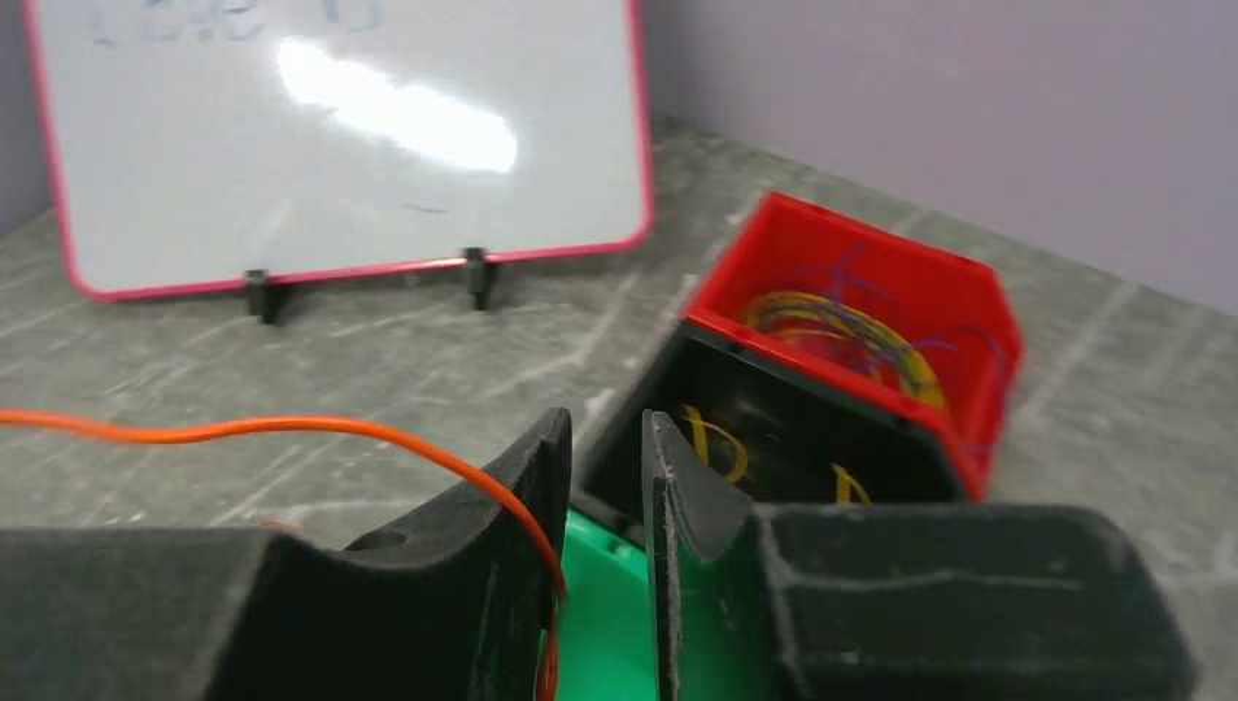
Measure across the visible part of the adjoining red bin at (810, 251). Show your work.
Physical size: about 17.8 cm
Edge pixels: (742, 233), (1006, 397)
Size in the image = sqrt((1006 - 742)^2 + (397 - 233)^2) = 311 px
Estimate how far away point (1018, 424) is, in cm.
39.0
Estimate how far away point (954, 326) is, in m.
0.39
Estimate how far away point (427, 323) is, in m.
0.45
